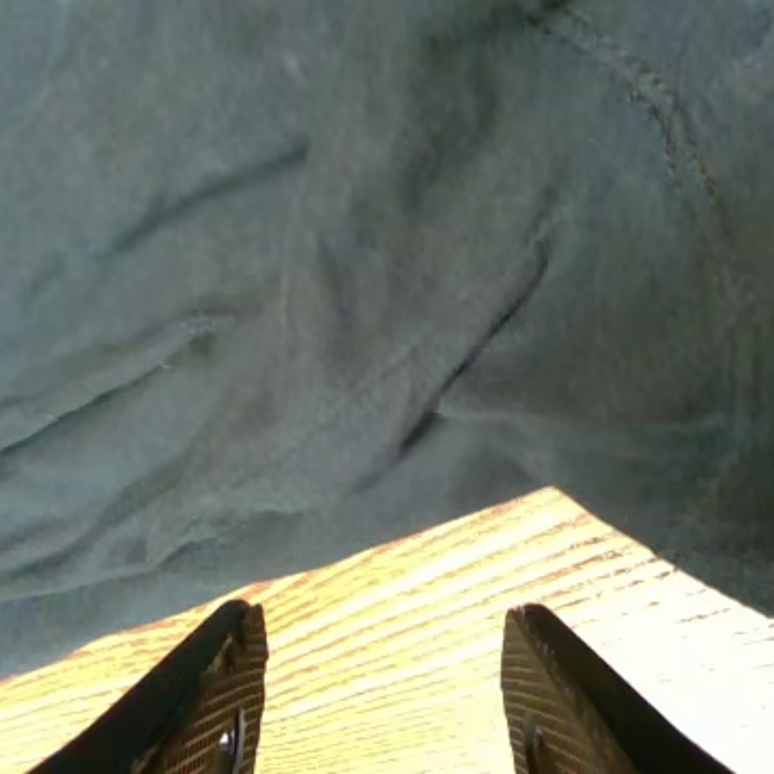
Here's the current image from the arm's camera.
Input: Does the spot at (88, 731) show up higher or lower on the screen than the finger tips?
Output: The spot at (88, 731) is lower in the picture.
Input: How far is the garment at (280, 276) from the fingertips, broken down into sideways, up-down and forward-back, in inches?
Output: You'd move 0.9 in left, 1.0 in up and 3.5 in forward.
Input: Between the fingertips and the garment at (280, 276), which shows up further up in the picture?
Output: The garment at (280, 276) is further up in the picture.
